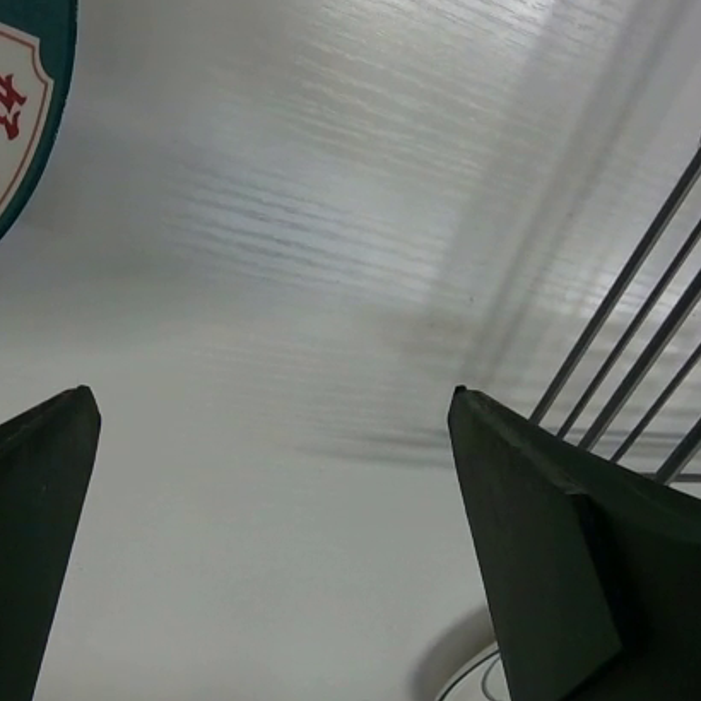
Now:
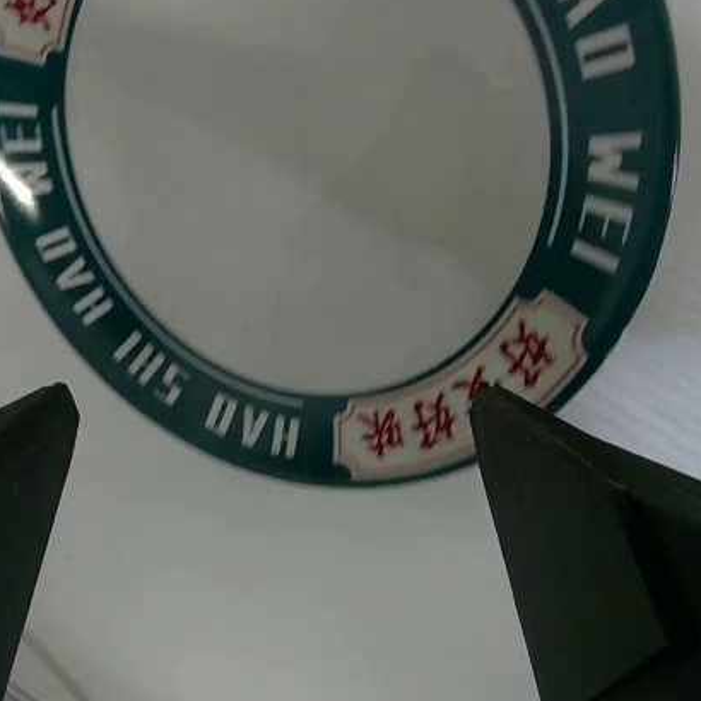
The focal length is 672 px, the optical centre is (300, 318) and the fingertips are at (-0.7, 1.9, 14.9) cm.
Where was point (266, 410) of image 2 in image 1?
out of view
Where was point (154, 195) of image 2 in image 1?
out of view
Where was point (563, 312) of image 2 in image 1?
[13, 39]
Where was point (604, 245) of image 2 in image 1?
out of view
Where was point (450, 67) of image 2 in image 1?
out of view
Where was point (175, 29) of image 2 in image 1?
out of view
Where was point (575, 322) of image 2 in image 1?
[28, 46]
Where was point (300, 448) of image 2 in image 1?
out of view
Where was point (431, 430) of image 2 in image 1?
out of view
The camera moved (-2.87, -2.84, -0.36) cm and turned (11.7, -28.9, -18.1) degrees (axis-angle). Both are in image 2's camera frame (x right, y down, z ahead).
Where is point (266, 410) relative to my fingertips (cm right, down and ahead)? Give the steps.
Same point in image 1: out of view, so can't triangulate
Depth ≈ 20.0 cm
Right of the camera = (x − centre x) × depth ÷ focal length = (266 − 300) × 20.0 ÷ 672 = -1.0 cm
Down from the camera = (y − centre y) × depth ÷ focal length = (410 − 318) × 20.0 ÷ 672 = 2.7 cm
From the fingertips = (right, down, depth) − fingertips = (-1.0, 2.7, 20.0) − (-0.7, 1.9, 14.9) = (-0.3, 0.8, 5.1) cm
Between the fingers? no
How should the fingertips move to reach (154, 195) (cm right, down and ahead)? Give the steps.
Same point in image 1: out of view, so can't triangulate
Depth ≈ 19.1 cm
Right of the camera = (x − centre x) × depth ÷ focal length = (154 − 300) × 19.1 ÷ 672 = -4.1 cm
Down from the camera = (y − centre y) × depth ÷ focal length = (195 − 318) × 19.1 ÷ 672 = -3.5 cm
From the fingertips = (right, down, depth) − fingertips = (-4.1, -3.5, 19.1) − (-0.7, 1.9, 14.9) = (-3.4, -5.4, 4.2) cm
Between the fingers? no
